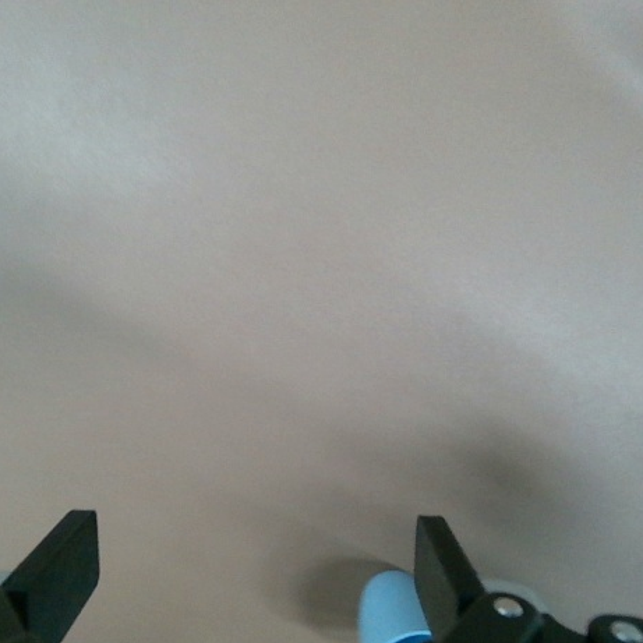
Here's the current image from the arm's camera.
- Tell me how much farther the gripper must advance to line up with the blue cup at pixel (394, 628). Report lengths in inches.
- 7.8 inches
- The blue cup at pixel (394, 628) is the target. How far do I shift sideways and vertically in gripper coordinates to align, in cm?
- right 8.1 centimeters, down 15.6 centimeters
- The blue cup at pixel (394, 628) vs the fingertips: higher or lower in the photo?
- lower
